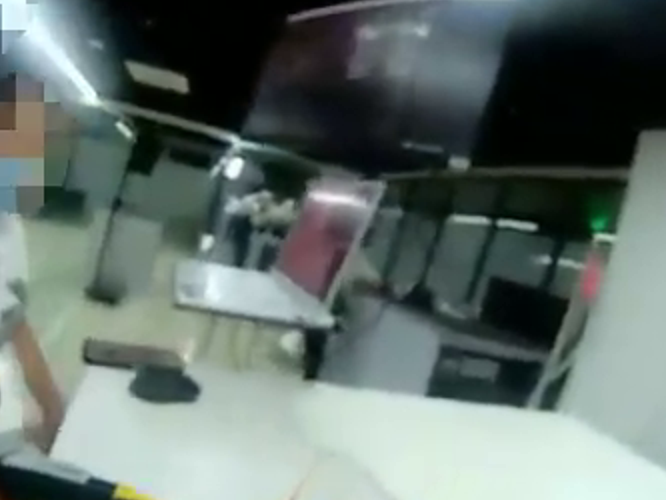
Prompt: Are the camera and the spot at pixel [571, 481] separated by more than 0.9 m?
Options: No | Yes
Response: No

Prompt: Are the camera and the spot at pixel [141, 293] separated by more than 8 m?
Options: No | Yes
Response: No

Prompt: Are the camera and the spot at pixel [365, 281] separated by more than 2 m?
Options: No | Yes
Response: Yes

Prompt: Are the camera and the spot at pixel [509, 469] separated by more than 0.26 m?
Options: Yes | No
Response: Yes

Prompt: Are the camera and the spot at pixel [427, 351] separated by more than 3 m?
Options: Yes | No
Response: No

